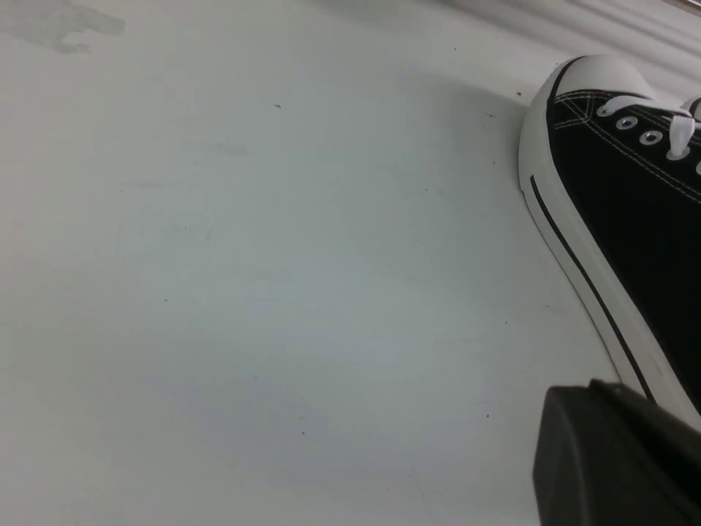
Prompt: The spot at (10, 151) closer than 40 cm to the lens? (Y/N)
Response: Y.

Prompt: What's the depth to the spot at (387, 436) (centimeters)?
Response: Looks like 22.9 cm.

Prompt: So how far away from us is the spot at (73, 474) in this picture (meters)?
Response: Approximately 0.185 m.

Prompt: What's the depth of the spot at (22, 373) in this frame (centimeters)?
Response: 19.9 cm from the camera.

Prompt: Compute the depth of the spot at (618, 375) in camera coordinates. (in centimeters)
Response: Maybe 29.2 cm.

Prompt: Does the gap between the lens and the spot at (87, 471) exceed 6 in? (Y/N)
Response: Y.

